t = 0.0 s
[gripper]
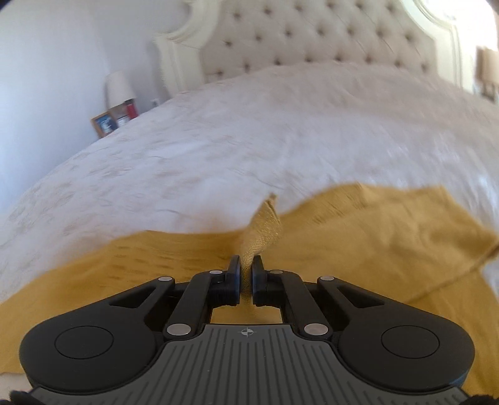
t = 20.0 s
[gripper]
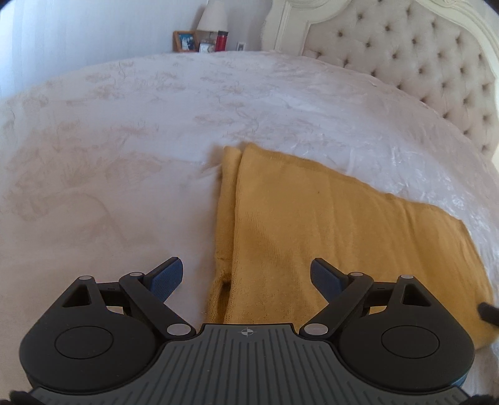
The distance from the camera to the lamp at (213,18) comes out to 109.7 centimetres.
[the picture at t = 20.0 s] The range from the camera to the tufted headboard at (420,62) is 77.1 centimetres.
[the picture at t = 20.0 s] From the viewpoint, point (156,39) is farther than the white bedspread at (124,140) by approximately 82.0 centimetres.
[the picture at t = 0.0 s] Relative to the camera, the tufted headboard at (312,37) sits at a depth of 87.4 centimetres.
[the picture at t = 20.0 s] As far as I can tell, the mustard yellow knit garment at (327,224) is 22.7 centimetres from the camera.
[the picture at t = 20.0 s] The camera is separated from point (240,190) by 22.8 centimetres.
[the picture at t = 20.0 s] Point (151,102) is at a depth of 34.8 centimetres.
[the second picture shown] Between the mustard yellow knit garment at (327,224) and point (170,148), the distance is 19.9 centimetres.
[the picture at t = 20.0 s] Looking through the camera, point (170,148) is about 26.2 centimetres away.
